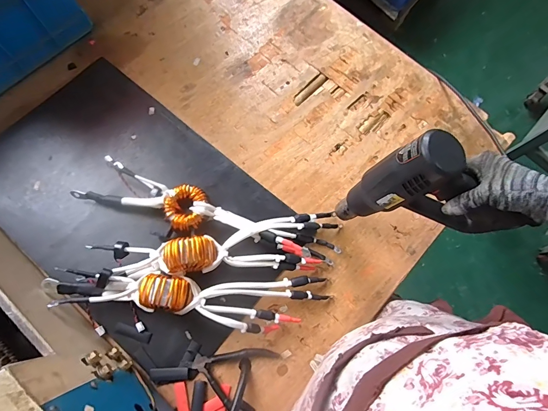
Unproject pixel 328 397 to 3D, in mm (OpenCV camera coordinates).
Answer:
(62, 218, 376)

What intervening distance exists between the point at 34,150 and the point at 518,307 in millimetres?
1609

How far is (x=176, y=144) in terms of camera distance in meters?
0.65

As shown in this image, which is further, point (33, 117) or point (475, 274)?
point (475, 274)

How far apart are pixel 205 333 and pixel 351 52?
64.7cm

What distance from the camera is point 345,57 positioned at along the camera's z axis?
72.8cm

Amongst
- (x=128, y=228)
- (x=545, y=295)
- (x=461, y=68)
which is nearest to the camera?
(x=128, y=228)

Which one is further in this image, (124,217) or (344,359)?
(124,217)

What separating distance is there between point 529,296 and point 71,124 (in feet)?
5.22

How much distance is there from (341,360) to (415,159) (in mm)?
251

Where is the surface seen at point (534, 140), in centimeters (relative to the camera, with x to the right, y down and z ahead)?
(81.2, -20.4, 103.4)

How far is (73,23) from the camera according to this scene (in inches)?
26.73

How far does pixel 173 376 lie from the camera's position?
53.1cm

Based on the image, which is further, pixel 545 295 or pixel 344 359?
pixel 545 295

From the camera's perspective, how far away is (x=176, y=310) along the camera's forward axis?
1.597 feet

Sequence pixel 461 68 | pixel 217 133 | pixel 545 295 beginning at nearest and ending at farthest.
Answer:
pixel 217 133 < pixel 545 295 < pixel 461 68

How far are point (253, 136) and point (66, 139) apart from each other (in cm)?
36.4

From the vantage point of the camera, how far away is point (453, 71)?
1.62m

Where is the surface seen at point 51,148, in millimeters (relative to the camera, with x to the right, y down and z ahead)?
(-429, -109, 640)

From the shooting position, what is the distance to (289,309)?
573 millimetres

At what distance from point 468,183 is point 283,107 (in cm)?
39.4

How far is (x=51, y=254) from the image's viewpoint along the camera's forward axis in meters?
0.57

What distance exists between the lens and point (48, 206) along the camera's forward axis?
60.8 centimetres
